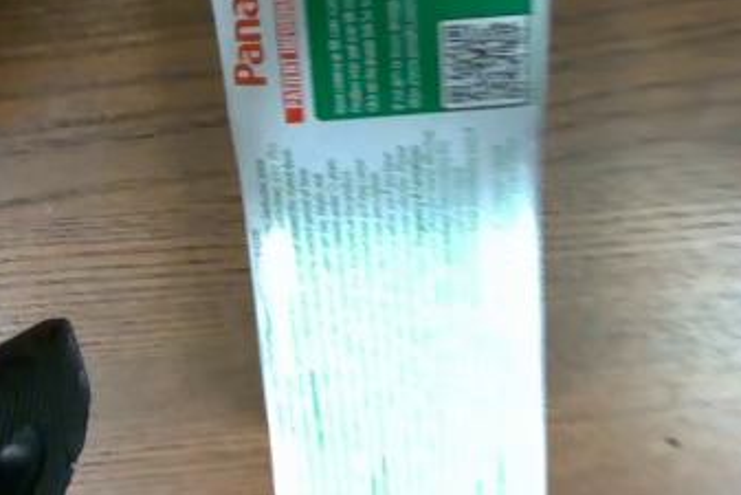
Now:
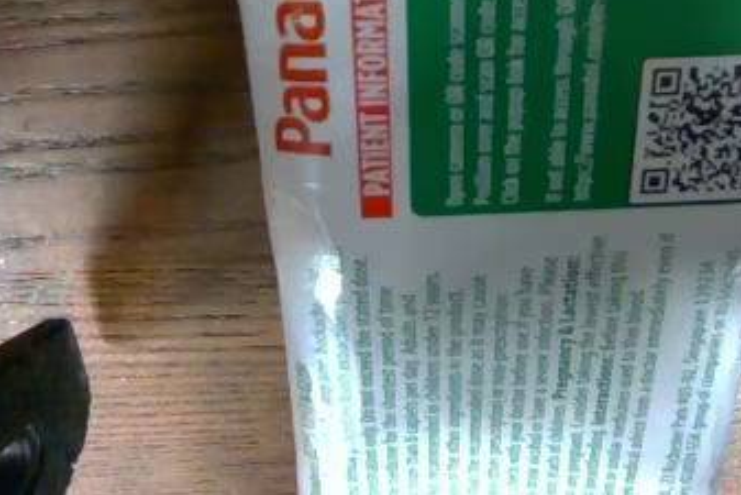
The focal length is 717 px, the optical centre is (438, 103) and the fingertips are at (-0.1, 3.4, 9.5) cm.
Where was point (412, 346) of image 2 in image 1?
[322, 209]
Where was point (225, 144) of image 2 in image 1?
[202, 114]
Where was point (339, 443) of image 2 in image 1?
[281, 284]
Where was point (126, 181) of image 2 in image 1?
[134, 145]
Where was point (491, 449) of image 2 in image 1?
[380, 286]
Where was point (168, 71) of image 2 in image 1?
[164, 65]
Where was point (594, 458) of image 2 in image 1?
[450, 290]
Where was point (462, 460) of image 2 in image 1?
[363, 295]
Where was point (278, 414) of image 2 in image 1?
[244, 326]
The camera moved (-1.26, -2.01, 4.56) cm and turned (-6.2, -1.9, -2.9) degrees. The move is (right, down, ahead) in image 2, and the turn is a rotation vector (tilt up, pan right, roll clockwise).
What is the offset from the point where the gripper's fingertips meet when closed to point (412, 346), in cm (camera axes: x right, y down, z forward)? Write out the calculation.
Match in image 1: (322, 209)
Lens distortion: small
Corrected for the turn = (322, 209) rotated by (6.2, 1.9, 2.9) degrees = (344, 125)
Shift in y = 125 − 346 = -221 px
Pixels from centre = 125 − 103 = 22 px
Depth = (focal length × move down − pixels from centre × move ahead) ÷ shift = (717 × (-2.01) − 22 × 4.56) ÷ (-221) = (-1441.17 − 100.32) ÷ (-221) = -1541.49 ÷ (-221) = 7.0 cm
Right of the camera = (x − centre x) × depth ÷ focal length = (412 − 438) × 7.0 ÷ 717 = -0.3 cm
Down from the camera = (y − centre y) × depth ÷ focal length = (346 − 103) × 7.0 ÷ 717 = 2.4 cm
From the fingertips = (right, down, depth) − fingertips = (-0.3, 2.4, 7.0) − (-0.1, 3.4, 9.5) = (-0.2, -1.0, -2.5) cm
If I closed now, would that point be between the fingertips? no
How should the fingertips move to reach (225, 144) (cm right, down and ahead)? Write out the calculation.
Match in image 1: (202, 114)
Lens distortion: small
Corrected for the turn = (202, 114) rotated by (6.2, 1.9, 2.9) degrees = (229, 25)
Shift in y = 25 − 144 = -119 px
Pixels from centre = 25 − 103 = -78 px
Depth = (focal length × move down − pixels from centre × move ahead) ÷ shift = (717 × (-2.01) − (-78) × 4.56) ÷ (-119) = (-1441.17 − (-355.68)) ÷ (-119) = -1085.49 ÷ (-119) = 9.1 cm
Right of the camera = (x − centre x) × depth ÷ focal length = (225 − 438) × 9.1 ÷ 717 = -2.7 cm
Down from the camera = (y − centre y) × depth ÷ focal length = (144 − 103) × 9.1 ÷ 717 = 0.5 cm
From the fingertips = (right, down, depth) − fingertips = (-2.7, 0.5, 9.1) − (-0.1, 3.4, 9.5) = (-2.6, -2.9, -0.4) cm
If I closed now, would that point be between the fingertips? no
